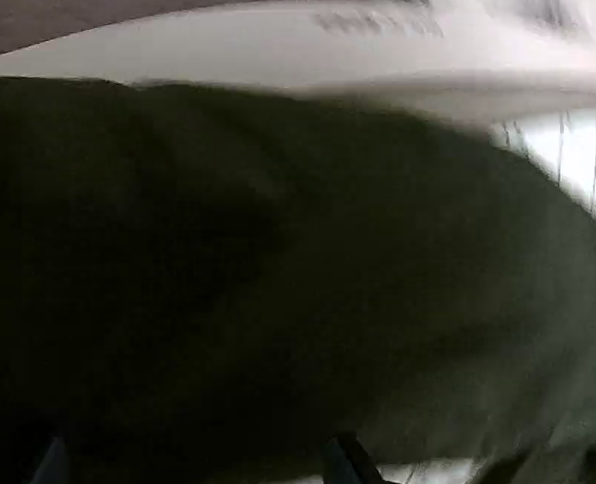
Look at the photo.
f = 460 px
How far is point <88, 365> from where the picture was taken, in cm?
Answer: 9.3 centimeters
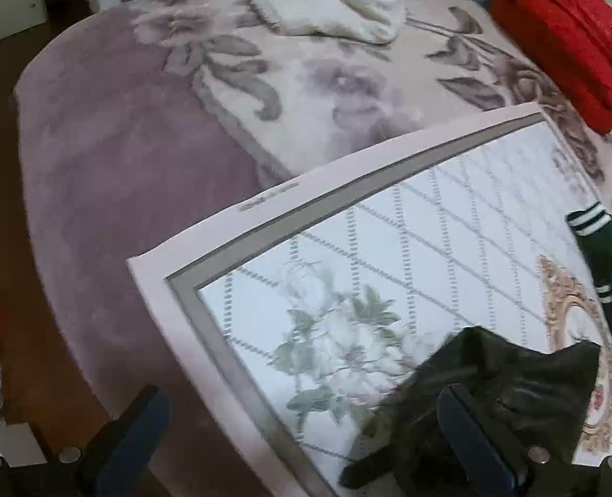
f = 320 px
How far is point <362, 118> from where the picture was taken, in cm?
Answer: 39.3 centimeters
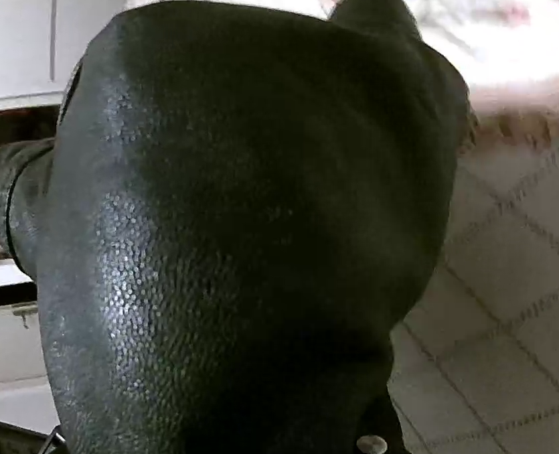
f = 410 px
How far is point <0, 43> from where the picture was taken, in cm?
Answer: 141.8 centimeters
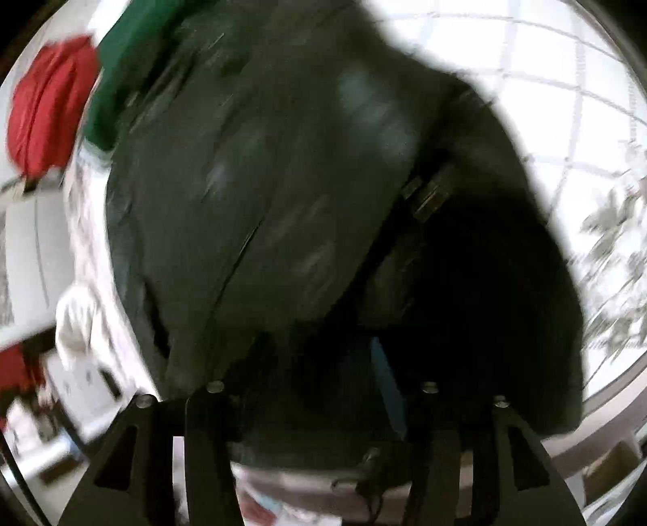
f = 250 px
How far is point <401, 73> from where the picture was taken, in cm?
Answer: 8.5 centimeters
